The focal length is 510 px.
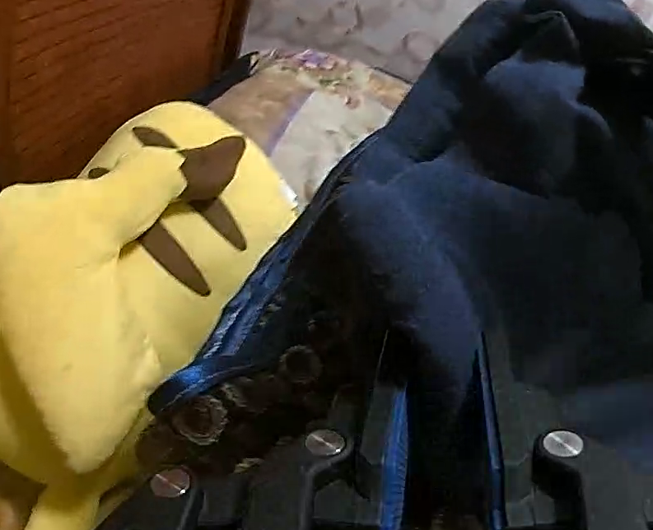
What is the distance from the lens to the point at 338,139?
972 millimetres

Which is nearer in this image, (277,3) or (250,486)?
(250,486)

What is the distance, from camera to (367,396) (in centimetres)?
9.1

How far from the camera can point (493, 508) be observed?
0.066m

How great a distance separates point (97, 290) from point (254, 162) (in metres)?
0.222

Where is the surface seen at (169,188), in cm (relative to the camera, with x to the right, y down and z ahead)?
(-12.3, -5.5, 37.6)

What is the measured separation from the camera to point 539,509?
0.063 m

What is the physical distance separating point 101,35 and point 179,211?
0.422m

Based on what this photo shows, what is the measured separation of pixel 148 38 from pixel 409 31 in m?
1.316

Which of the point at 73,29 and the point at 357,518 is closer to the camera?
the point at 357,518

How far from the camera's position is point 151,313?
1.167ft

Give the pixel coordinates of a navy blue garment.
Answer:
(524,231)

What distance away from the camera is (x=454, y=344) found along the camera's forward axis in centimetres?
9.7

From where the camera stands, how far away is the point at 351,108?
1.101m

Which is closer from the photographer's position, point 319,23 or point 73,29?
point 73,29

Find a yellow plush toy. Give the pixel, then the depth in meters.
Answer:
(80, 297), 0.303 meters

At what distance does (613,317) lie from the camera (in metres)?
0.135

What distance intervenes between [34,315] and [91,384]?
55mm

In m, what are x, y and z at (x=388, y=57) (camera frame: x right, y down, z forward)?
(0.220, -0.815, 1.878)
